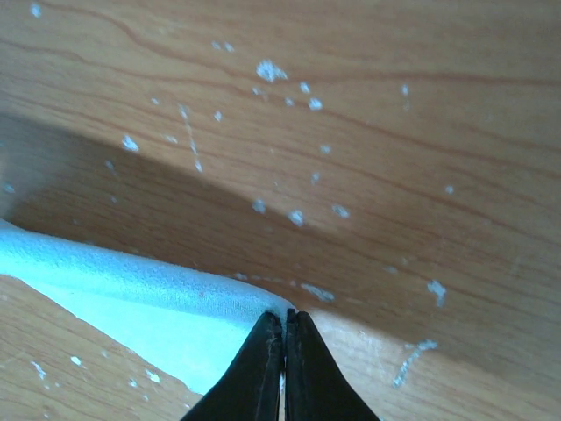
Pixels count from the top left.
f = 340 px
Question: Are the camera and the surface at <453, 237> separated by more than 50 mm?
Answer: Yes

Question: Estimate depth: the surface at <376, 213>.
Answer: 98 mm

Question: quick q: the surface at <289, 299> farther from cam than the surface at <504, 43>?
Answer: Yes

